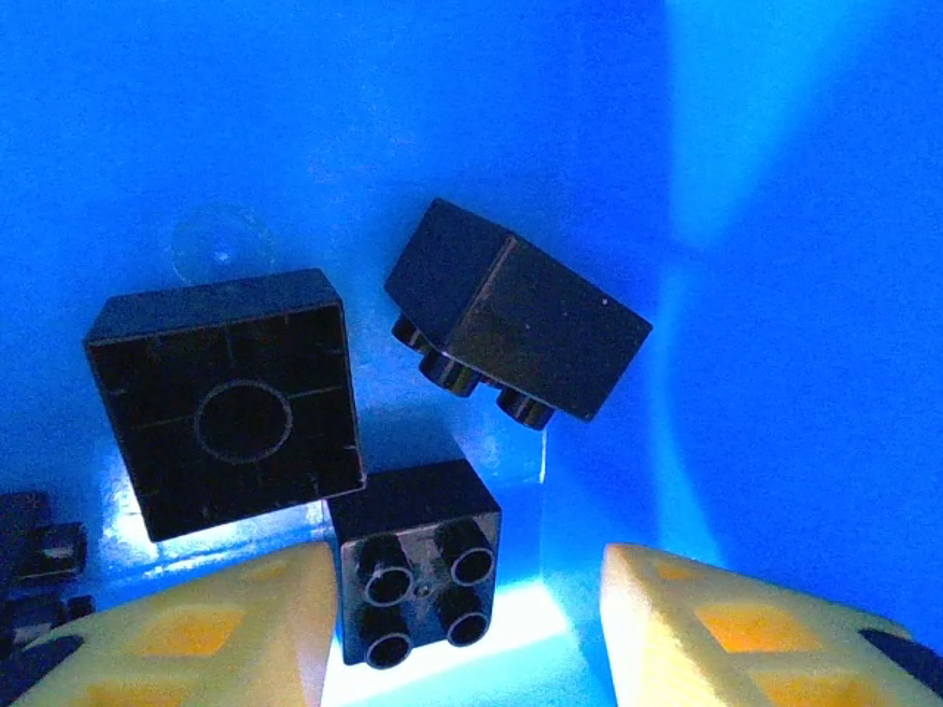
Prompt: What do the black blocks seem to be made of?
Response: They seem to be made of hard plastic.

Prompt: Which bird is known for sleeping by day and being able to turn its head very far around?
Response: An owl

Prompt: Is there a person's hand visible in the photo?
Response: No, there is no person's hand in view.

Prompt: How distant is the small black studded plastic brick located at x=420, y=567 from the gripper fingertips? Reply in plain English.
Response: Straight-line range from the fingertips to the small black studded plastic brick located at x=420, y=567: 1.8 cm.

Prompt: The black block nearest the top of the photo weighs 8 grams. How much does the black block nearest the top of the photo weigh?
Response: 8 grams

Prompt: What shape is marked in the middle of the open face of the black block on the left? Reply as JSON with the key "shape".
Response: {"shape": "circle"}

